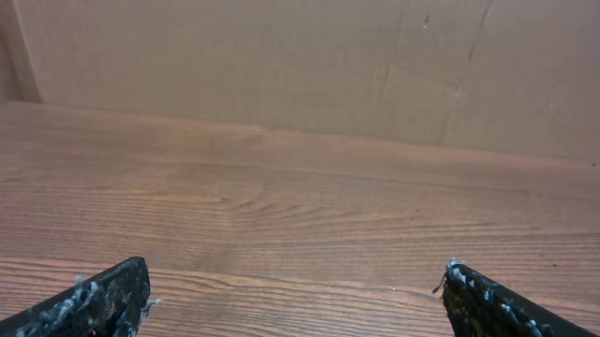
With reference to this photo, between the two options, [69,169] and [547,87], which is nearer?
[69,169]

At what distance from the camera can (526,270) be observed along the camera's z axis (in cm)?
34.4

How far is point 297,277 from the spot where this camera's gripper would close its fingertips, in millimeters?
219

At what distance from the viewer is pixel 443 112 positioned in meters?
0.606

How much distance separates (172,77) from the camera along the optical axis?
1.894 feet

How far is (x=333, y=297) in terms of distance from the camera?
28.6cm

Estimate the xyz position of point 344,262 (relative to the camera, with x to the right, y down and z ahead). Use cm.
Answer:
(4.6, 10.0, 32.5)

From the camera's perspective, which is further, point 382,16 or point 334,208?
point 382,16

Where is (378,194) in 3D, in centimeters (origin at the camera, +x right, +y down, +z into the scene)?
(11.3, 3.7, 44.8)

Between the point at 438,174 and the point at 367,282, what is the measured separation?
0.292 m

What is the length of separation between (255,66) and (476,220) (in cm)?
44.6

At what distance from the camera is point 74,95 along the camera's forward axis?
0.596 meters

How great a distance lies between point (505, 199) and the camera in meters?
0.475

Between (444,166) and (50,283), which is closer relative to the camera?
(50,283)

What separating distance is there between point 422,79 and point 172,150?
0.470 meters

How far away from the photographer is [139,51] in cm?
55.7

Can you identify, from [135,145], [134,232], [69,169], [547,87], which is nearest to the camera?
[134,232]

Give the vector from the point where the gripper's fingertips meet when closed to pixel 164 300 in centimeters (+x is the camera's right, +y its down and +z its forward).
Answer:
(-11.8, 8.1, 16.9)

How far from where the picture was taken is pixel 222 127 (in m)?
0.595

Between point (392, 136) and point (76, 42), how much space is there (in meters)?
0.626

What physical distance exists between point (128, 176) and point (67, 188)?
0.228 ft

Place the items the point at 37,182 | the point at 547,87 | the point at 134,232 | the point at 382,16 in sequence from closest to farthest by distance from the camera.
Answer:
the point at 134,232
the point at 37,182
the point at 382,16
the point at 547,87

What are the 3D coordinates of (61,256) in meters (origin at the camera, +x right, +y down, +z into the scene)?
(-0.232, 0.084, 0.291)

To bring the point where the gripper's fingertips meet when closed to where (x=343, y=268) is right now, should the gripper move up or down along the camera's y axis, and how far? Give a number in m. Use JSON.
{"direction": "down", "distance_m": 0.070}

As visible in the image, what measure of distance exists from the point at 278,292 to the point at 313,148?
319mm

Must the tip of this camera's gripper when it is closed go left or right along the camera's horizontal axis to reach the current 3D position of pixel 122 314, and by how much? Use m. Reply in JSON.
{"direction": "left", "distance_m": 0.048}

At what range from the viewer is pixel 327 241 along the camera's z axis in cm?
35.0
